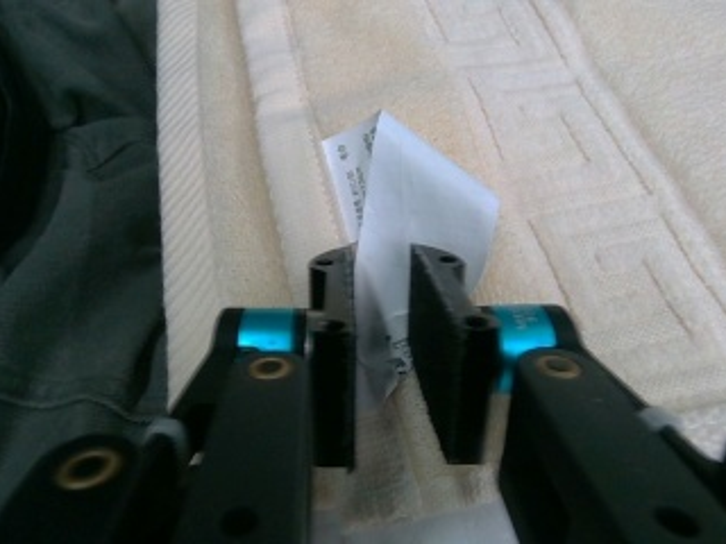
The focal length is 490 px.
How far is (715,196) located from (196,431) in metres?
0.137

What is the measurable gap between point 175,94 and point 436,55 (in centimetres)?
8.4

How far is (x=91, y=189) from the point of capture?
0.734 feet

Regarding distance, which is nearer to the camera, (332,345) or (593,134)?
(332,345)

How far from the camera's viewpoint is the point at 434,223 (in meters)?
0.108

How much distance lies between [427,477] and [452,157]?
0.283ft

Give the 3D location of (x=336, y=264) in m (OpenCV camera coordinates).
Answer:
(-0.005, -0.002, 0.096)

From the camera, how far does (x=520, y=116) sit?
5.74 inches

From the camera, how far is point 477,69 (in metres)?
0.155

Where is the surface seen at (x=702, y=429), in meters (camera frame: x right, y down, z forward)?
(0.066, 0.031, 0.101)

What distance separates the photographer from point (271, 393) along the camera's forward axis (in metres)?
0.061

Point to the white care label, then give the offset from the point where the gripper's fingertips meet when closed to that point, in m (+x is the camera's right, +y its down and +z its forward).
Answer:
(425, 193), offset (0.012, -0.024, -0.001)

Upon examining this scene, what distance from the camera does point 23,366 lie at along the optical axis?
166 mm

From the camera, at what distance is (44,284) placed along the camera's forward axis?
18.3 centimetres

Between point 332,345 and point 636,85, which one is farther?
point 636,85

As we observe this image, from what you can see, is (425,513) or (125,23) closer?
(425,513)

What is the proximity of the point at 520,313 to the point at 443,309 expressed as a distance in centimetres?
1.2

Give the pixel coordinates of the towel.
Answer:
[645,137]

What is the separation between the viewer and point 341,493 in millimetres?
87
